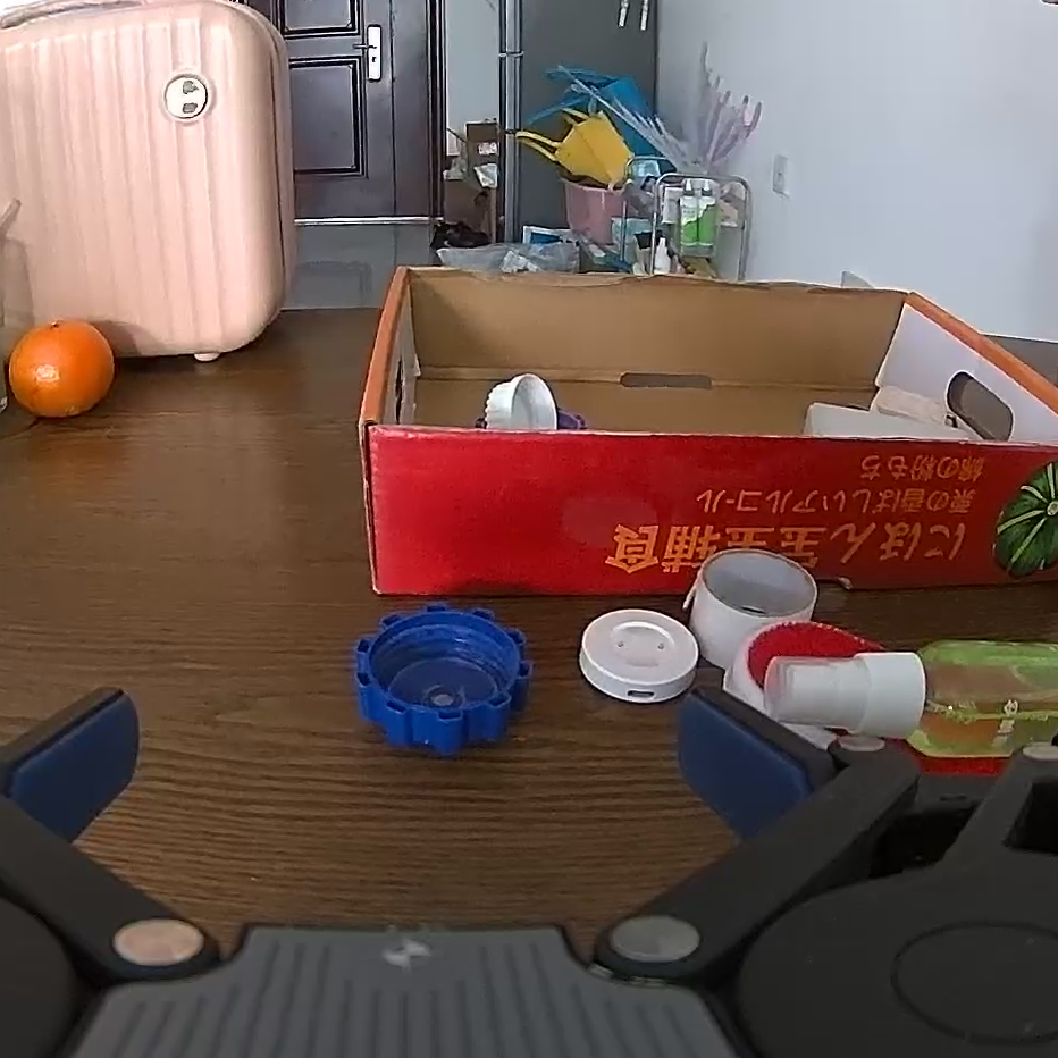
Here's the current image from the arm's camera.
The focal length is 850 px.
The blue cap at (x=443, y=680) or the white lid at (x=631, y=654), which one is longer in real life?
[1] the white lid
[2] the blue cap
[2] the blue cap
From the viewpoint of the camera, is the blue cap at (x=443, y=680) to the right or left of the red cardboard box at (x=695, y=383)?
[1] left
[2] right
[1] left
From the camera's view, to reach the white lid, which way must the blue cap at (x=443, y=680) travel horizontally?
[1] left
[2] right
[2] right
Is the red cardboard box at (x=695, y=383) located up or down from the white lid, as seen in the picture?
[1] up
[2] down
[1] up
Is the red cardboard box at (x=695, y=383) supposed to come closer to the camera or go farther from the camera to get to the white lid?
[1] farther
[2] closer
[2] closer
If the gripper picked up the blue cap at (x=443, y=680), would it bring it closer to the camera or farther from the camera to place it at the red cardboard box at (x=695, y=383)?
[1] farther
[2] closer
[1] farther
